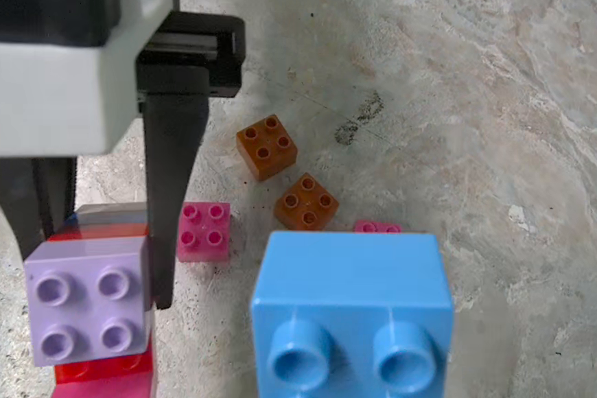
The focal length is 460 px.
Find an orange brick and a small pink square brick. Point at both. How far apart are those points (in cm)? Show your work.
Orange brick: at (266, 146), depth: about 31.7 cm
Small pink square brick: at (204, 232), depth: about 28.9 cm
Gap in the image plane: about 6.2 cm
Depth gap = 31.7 - 28.9 = 2.8 cm
Total distance = sqrt(gap in the image plane^2 + depth gap^2) = sqrt(6.2^2 + 2.8^2) = 6.8 cm
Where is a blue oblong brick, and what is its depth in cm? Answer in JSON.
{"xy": [348, 300], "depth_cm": 7.7}
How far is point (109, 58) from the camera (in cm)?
9.0
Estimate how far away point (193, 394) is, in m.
0.271
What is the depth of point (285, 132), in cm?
32.5
